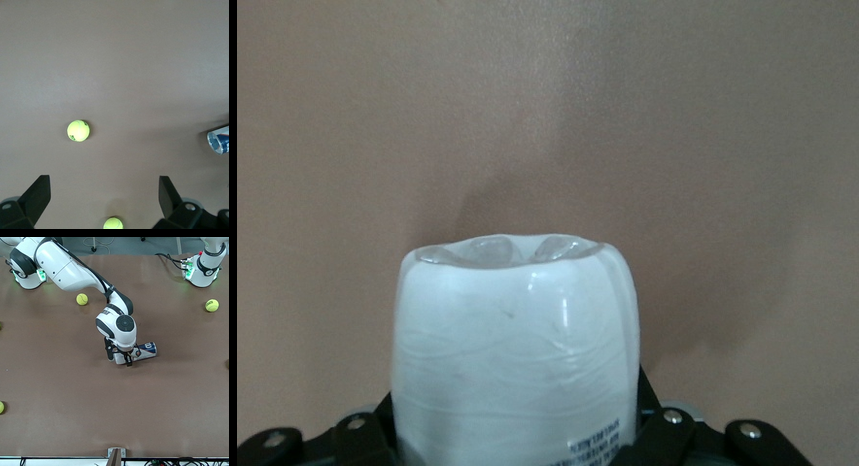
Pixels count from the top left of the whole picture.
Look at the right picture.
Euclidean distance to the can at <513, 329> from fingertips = 5.8cm
